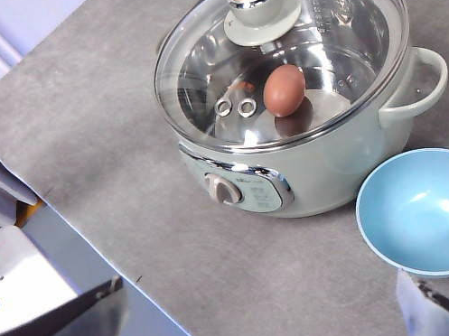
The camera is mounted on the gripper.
<question>If I push the bowl at pixel [434, 212] from its right side, will it move toward the centre or away from the centre of the photo?</question>
<answer>toward the centre</answer>
<question>If the lid were pushed directly away from the centre of the photo, which way would it move in the image, left or right?</question>
<answer>right</answer>
<question>If the picture loses rows of pixels from its bottom, does the brown egg at pixel [283, 95] outlast the lid?</question>
<answer>no</answer>
